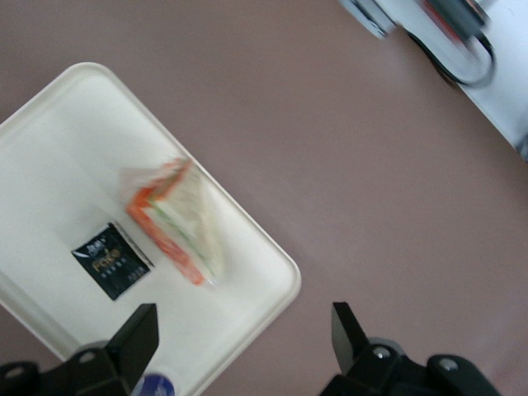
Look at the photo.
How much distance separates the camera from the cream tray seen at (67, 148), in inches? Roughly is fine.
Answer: 15 in
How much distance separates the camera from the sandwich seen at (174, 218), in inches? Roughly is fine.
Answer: 12 in
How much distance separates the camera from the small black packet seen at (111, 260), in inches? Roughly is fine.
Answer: 14 in
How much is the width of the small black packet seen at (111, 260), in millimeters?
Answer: 69 mm
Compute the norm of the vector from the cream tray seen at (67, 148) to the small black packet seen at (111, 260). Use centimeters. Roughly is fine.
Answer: 14 cm
